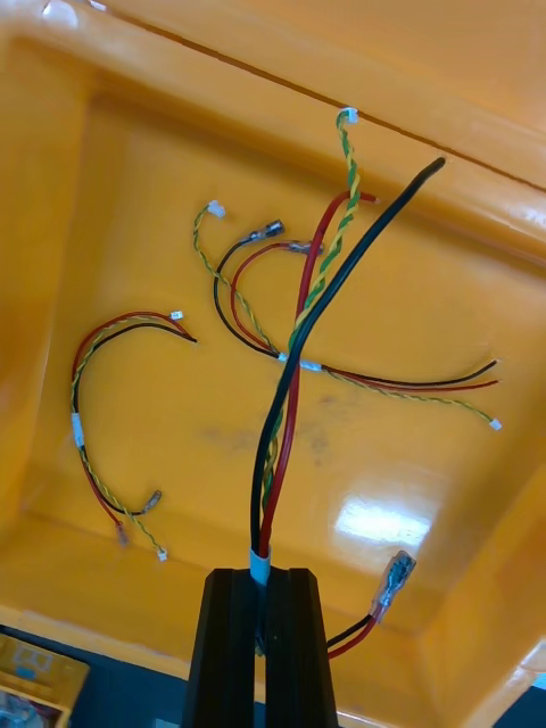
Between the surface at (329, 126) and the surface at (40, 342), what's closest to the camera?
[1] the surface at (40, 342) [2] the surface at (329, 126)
[2]

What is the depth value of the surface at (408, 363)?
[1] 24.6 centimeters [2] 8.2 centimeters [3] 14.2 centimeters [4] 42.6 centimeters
[1]

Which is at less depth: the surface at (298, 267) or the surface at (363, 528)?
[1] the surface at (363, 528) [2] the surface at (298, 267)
[2]

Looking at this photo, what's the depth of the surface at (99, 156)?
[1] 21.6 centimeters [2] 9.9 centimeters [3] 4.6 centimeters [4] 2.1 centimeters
[1]

